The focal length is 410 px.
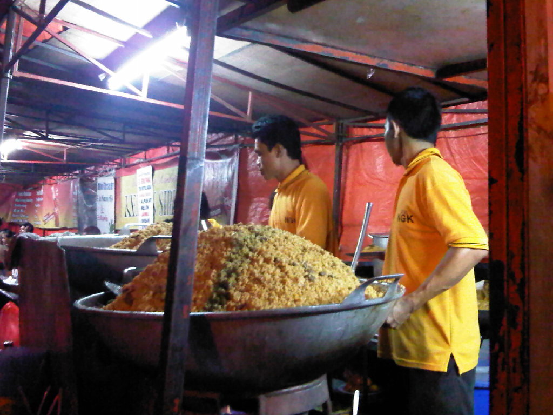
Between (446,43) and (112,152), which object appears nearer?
(446,43)

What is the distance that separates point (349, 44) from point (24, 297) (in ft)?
8.03

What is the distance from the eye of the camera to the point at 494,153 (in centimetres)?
100

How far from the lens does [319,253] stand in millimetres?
1223

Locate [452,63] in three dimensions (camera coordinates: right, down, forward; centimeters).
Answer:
(128, -104, 298)

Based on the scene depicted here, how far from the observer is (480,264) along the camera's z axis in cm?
340

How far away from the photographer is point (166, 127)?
23.0 ft

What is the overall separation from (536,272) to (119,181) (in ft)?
33.9

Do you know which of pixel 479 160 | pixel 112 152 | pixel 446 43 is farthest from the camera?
pixel 112 152

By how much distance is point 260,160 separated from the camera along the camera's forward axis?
2619 millimetres

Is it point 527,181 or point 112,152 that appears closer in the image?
point 527,181

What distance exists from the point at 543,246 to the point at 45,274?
1.66 metres

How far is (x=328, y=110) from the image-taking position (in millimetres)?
5062

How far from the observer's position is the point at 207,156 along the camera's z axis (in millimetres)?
7336

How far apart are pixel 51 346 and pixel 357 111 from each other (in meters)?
4.00

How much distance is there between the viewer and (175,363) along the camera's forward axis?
0.78 meters

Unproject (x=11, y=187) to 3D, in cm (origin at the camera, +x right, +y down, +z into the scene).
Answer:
(-1080, -82, 1675)

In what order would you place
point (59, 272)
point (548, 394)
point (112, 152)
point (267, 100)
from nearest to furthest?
point (548, 394) → point (59, 272) → point (267, 100) → point (112, 152)

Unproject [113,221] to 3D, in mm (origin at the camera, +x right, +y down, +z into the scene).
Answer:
(-4031, 341, 10188)

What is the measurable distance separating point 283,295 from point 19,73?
405cm

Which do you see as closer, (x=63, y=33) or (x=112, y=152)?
(x=63, y=33)

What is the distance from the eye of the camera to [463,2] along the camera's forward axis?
2.20m

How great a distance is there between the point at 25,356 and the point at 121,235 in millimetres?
1128
